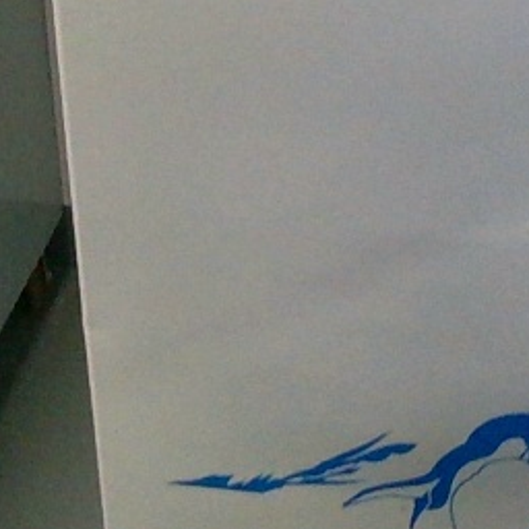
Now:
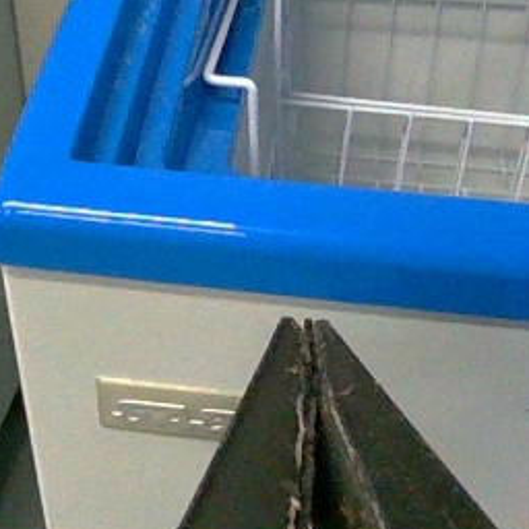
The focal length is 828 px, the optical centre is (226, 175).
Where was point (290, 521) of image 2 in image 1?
on the gripper
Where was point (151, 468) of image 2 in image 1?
[182, 295]
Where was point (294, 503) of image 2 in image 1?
on the gripper
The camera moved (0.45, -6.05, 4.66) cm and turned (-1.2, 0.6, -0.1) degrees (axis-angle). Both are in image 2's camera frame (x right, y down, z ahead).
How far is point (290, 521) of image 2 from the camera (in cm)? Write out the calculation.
In image 1: it moves with the camera, so can't triangulate
Depth by eye ≈ 6.7 cm
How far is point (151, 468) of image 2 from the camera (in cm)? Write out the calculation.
In image 1: (182, 295)
Lens distortion: small
Corrected for the turn = (182, 295) rotated by (1.2, -0.6, 0.1) degrees = (173, 277)
Parallax in y = 277 − 468 = -191 px
Pixels from centre = 277 − 175 = 102 px
Depth = (focal length × move down − pixels from centre × move ahead) ÷ parallax = (828 × (-6.05) − 102 × 4.66) ÷ (-191) = (-5009.4 − 475.32) ÷ (-191) = -5484.72 ÷ (-191) = 28.7 cm
